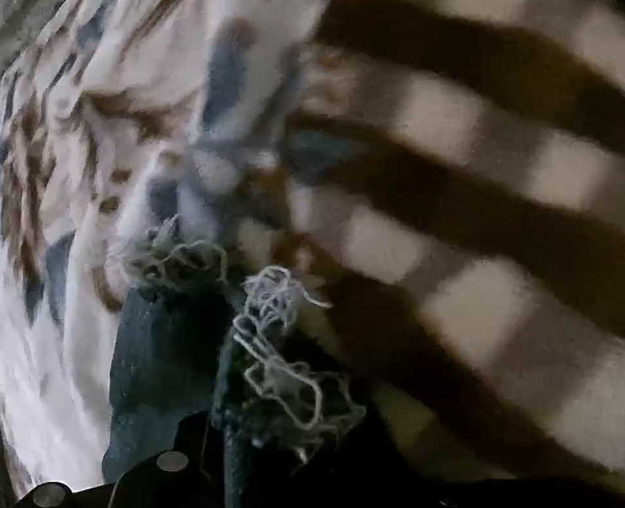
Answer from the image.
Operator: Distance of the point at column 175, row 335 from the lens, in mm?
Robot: 116 mm
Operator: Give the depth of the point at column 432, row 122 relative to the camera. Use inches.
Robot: 3.2 in
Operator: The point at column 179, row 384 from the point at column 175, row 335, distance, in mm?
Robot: 17 mm
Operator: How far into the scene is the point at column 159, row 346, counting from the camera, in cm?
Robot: 11.8 cm
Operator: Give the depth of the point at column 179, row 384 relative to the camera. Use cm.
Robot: 11.8 cm
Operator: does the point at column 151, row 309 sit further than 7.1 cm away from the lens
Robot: yes
